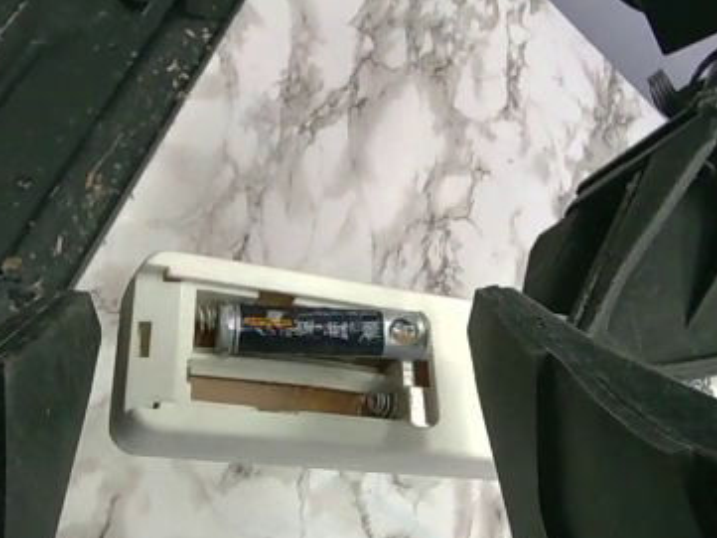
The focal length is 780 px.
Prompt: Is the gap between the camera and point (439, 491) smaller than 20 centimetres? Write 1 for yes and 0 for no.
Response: 0

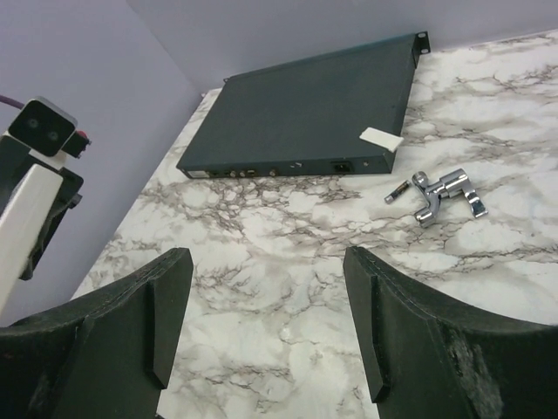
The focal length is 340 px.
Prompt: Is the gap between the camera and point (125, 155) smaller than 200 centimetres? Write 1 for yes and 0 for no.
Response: 1

